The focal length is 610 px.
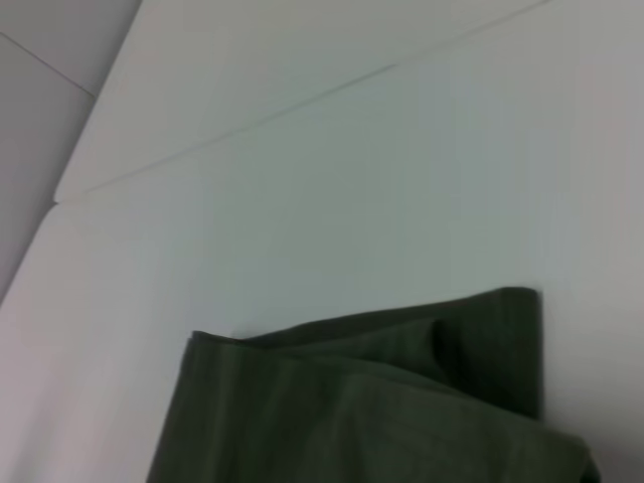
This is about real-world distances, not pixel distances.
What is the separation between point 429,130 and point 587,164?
0.110m

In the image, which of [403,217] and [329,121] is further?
[329,121]

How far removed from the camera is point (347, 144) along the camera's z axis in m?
0.426

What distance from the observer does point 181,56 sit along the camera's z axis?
762mm

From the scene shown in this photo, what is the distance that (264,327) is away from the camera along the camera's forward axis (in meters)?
0.391

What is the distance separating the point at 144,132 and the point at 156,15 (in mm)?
289

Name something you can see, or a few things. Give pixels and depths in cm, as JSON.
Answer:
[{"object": "stacked shirt layers", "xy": [381, 401], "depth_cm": 28.0}]

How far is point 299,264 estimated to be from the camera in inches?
15.82

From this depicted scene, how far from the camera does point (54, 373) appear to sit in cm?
59.5

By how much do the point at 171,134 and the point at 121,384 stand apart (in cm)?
29.2

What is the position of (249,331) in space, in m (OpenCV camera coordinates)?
(-0.052, 0.058, 0.401)

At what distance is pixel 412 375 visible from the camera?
0.913ft

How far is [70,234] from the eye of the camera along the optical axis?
2.447ft

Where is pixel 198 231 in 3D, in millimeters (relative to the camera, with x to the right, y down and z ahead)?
(-110, -10, 521)

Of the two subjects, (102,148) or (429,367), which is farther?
(102,148)

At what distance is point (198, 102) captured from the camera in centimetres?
65.5

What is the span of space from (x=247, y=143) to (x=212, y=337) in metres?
0.199

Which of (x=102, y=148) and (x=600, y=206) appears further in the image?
(x=102, y=148)
